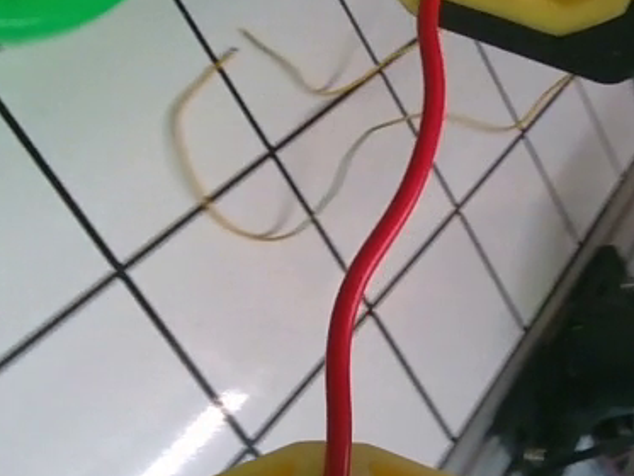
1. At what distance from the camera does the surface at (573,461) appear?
Roughly 0.43 meters from the viewpoint.
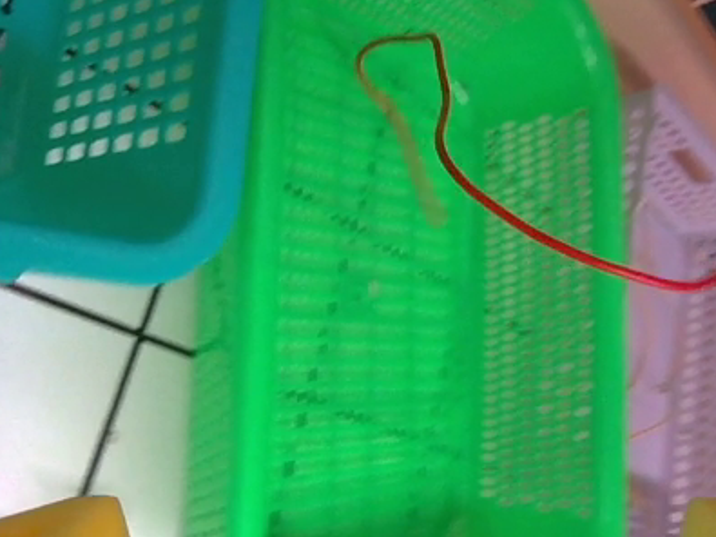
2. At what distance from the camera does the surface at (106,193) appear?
Roughly 0.25 meters from the viewpoint.
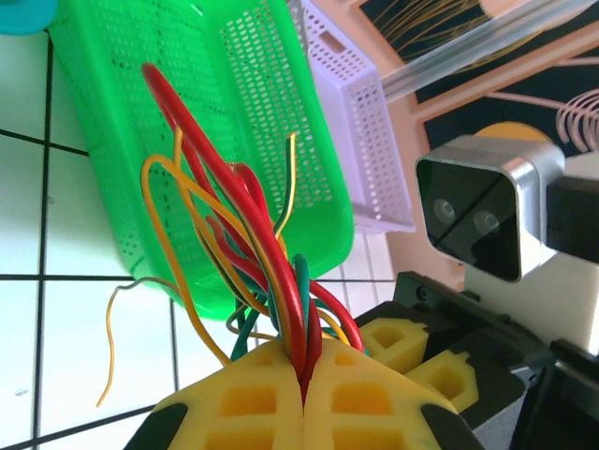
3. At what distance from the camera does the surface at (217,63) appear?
Roughly 0.45 meters from the viewpoint.
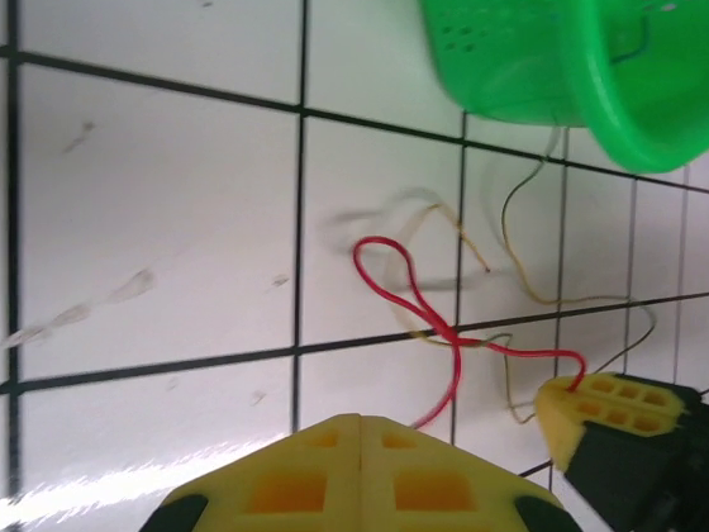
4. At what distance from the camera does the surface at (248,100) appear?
Roughly 0.19 meters from the viewpoint.
